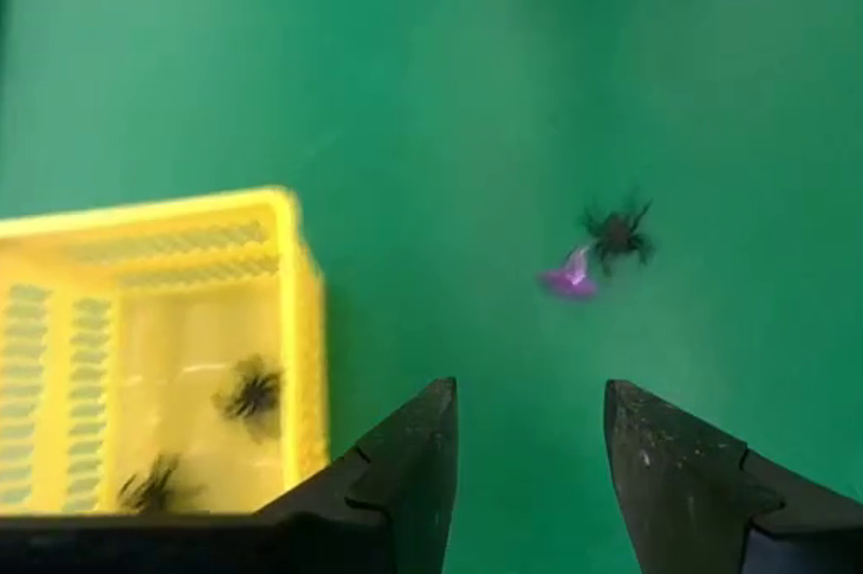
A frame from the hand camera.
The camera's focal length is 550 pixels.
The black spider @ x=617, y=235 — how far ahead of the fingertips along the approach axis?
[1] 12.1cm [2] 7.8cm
[1]
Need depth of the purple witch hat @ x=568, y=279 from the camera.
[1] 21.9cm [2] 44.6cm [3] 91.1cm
[1]
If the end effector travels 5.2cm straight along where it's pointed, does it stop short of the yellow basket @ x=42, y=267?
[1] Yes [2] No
[1]
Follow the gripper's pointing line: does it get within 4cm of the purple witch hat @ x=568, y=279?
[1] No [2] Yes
[2]
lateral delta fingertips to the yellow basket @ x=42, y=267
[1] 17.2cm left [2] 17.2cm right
[1]
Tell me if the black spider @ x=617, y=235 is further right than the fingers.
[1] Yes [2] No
[1]
